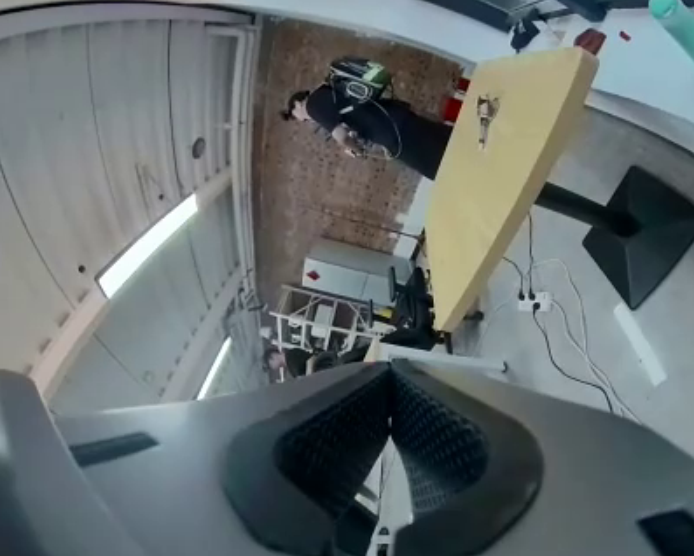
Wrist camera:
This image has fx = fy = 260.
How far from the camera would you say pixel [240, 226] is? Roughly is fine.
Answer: 3.5 m.
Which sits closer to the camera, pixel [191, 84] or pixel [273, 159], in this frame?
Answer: Pixel [191, 84].
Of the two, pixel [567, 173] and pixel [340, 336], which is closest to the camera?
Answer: Pixel [567, 173].
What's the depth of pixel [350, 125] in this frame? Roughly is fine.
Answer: 1.6 m.
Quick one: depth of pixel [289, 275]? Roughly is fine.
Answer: 4.6 m.
